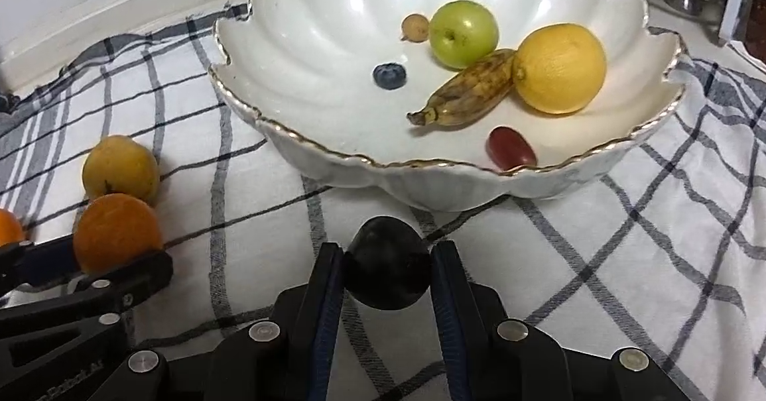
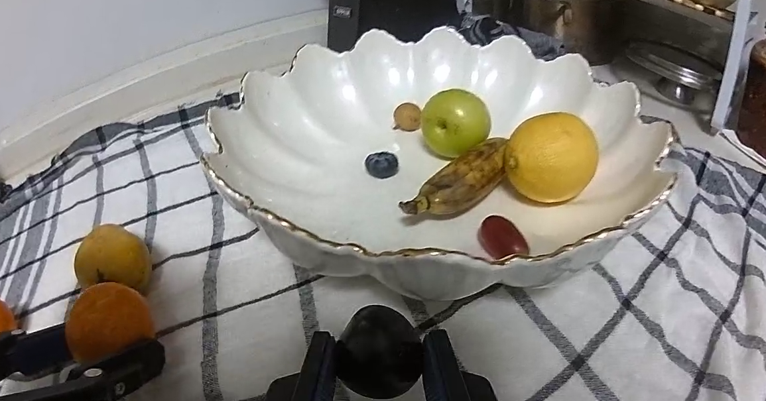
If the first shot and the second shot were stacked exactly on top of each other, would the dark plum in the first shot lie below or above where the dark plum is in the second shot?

above

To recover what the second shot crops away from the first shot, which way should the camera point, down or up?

down

